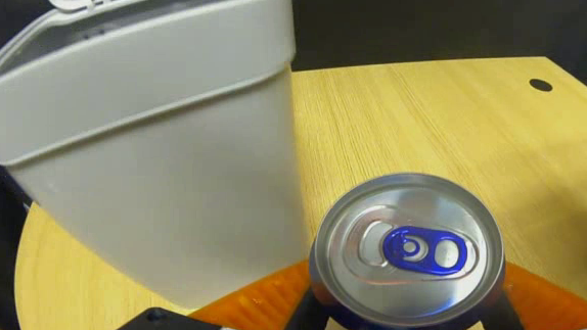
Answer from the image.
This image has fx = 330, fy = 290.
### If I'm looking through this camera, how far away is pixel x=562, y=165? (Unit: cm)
roughly 36.7cm

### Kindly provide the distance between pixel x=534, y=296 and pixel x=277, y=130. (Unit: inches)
roughly 6.5in

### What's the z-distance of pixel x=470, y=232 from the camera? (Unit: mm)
roughly 93mm

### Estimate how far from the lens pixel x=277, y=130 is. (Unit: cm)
roughly 19.9cm

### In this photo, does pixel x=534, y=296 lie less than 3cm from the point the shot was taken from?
no

